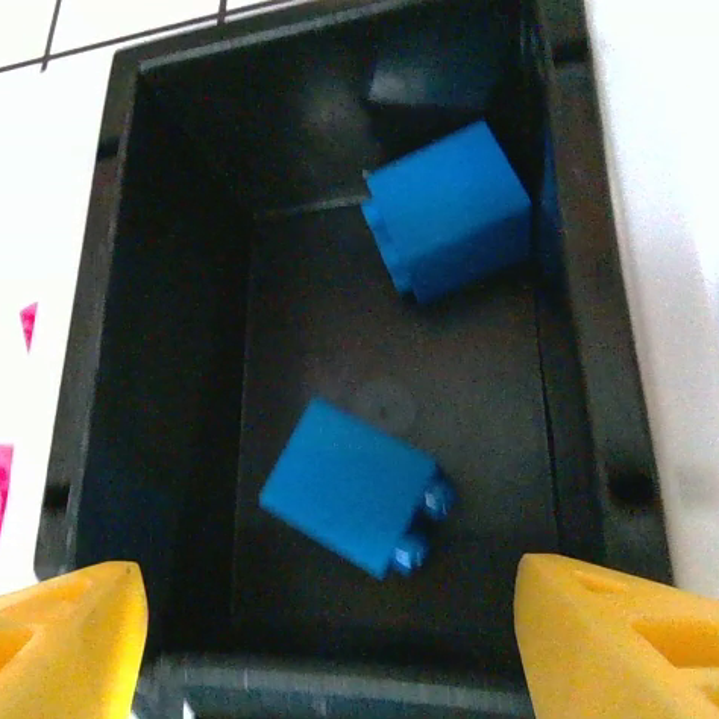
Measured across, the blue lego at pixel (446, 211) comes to 43 millimeters.
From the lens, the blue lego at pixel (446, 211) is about 170 millimeters away.
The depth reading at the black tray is 210 millimeters.
